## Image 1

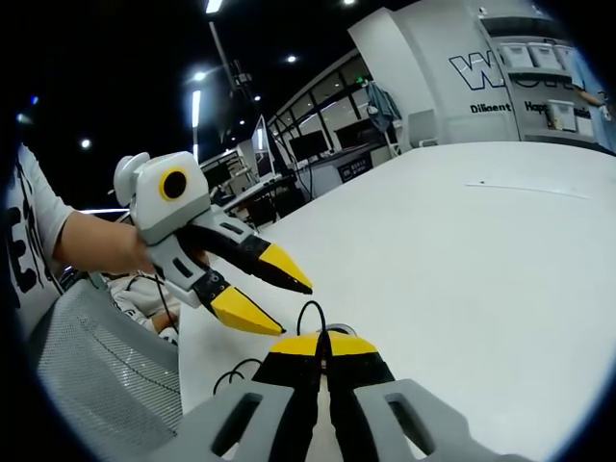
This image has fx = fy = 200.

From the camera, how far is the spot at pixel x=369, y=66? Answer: 1.92 metres
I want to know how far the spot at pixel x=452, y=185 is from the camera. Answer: 0.35 metres
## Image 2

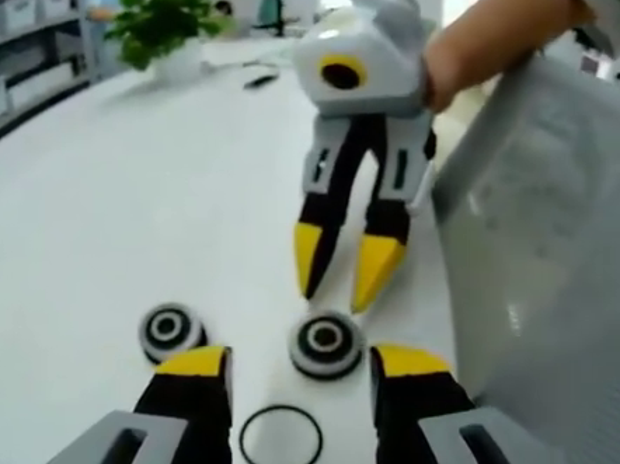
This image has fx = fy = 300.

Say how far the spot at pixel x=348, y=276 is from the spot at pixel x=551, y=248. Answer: 0.16 metres
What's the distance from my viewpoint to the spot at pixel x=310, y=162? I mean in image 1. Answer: 2.67 metres
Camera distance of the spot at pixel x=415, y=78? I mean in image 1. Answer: 1.61 metres
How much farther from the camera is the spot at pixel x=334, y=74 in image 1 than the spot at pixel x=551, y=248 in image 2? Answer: 2.79 metres
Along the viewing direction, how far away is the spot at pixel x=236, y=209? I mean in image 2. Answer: 0.28 metres
